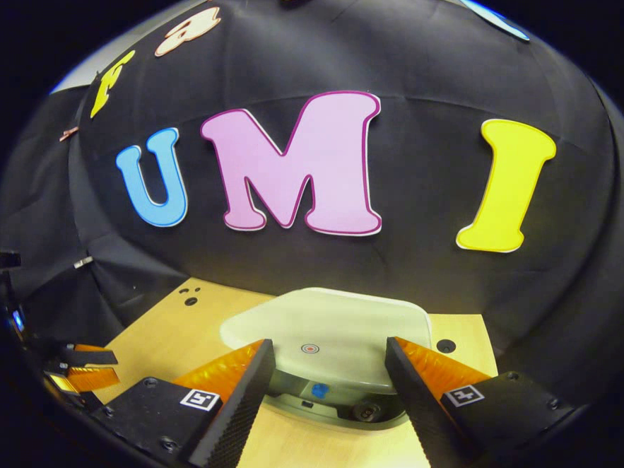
Tell me the distance from the camera to the spot at <498, 146>. -> about 24.8 centimetres
how far away is the spot at <168, 118> from the camera in this shot -> about 39.9 centimetres
What's the camera depth reading for the spot at <504, 247>? -> about 33.0 centimetres
Is the spot at <439, 249> nearer the camera than the spot at <151, 240> is? Yes or no? -> yes
Guess how far the spot at <504, 242> is from the lens. -> about 32.6 centimetres
Tell me the distance from the camera to the spot at <402, 348>. -> about 11.7 centimetres
how far is it the spot at <504, 247> to the spot at <504, 242> -> about 1.4 centimetres
